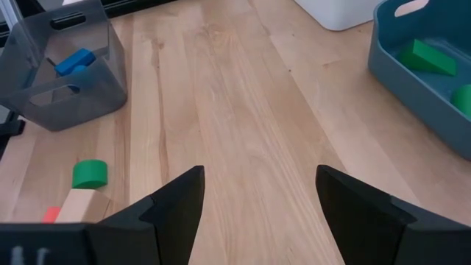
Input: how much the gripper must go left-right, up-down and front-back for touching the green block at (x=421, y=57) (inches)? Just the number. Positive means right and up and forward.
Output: +8.4, +1.6, +8.1
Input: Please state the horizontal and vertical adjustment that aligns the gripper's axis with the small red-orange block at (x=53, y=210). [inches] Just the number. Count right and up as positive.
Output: -8.1, -4.3
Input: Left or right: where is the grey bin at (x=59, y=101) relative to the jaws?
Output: left
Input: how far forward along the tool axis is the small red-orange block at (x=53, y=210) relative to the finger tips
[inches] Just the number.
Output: 4.3
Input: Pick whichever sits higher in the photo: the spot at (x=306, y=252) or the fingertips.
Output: the fingertips
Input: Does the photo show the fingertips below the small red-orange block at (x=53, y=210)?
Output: no
